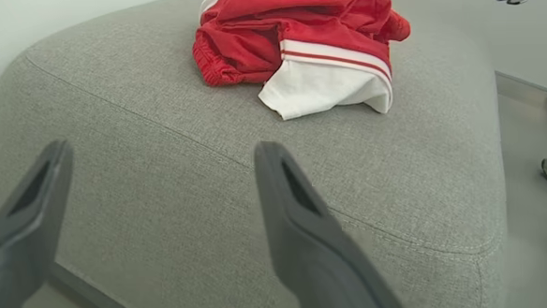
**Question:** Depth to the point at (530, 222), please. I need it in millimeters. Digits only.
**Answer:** 1161

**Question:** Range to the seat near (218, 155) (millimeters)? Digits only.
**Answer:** 407

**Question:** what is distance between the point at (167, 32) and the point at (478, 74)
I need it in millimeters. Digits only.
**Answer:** 466

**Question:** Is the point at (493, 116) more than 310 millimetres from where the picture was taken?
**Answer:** Yep

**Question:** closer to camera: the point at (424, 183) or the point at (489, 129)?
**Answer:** point at (424, 183)

